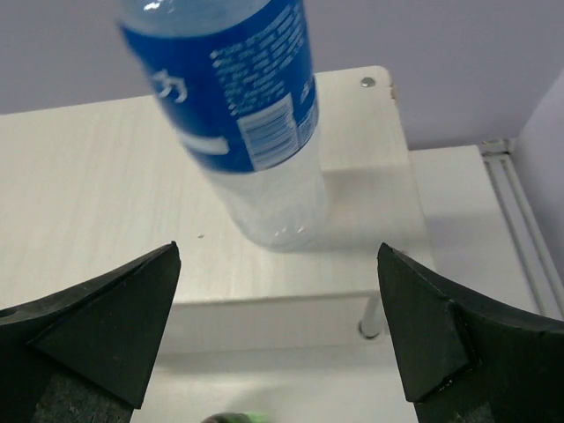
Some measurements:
### What distance is the carried bottle at column 226, row 62 from the camera at (mm)? Leave out the unit.
105

### Identify whether the carried bottle at column 226, row 62 is left or right of the gripper in the image.
left

